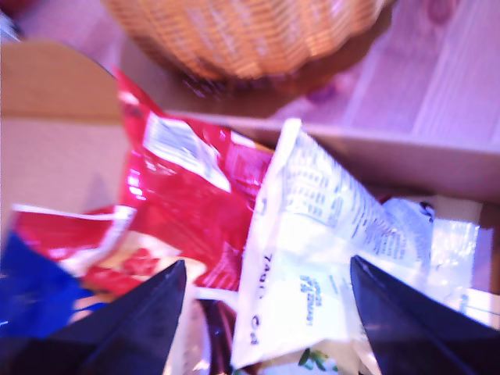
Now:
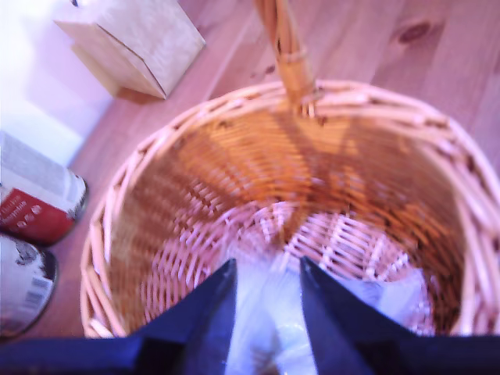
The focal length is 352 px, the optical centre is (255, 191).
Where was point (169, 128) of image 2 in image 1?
out of view
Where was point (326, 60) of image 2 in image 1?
out of view
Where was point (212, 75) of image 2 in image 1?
out of view
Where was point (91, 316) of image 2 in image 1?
out of view
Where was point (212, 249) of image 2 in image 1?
out of view
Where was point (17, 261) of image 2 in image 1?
out of view
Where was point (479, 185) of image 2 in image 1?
out of view
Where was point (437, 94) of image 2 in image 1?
out of view
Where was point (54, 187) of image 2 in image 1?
out of view
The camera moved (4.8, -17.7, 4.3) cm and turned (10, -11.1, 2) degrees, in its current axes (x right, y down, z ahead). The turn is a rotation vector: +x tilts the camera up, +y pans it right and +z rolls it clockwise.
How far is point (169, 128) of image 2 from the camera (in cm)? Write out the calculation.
In image 1: out of view, so can't triangulate
Depth ≈ 23.5 cm
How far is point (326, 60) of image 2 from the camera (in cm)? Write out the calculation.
In image 1: out of view, so can't triangulate
Depth ≈ 36.4 cm
